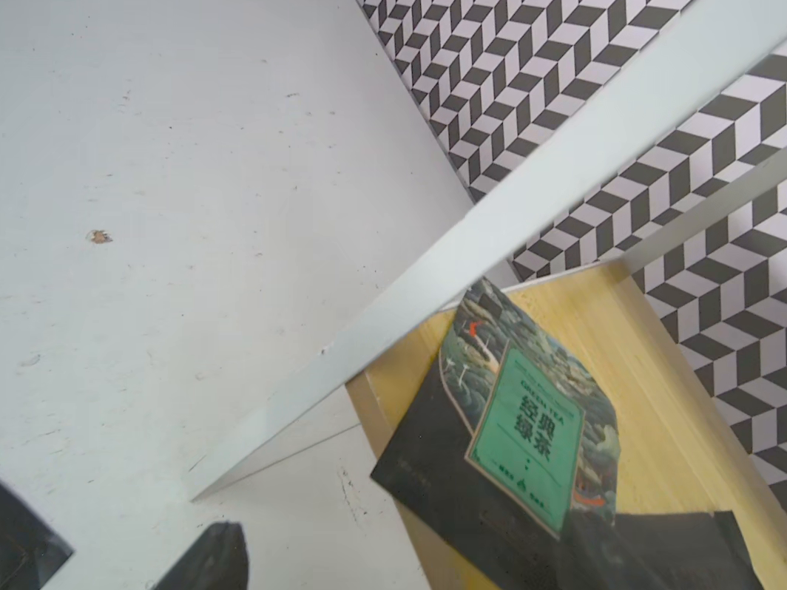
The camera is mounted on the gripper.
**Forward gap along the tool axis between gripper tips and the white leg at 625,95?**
0.021 m or so.

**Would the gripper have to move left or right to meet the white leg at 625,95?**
The answer is right.

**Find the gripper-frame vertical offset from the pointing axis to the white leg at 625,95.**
Offset is 0.073 m up.

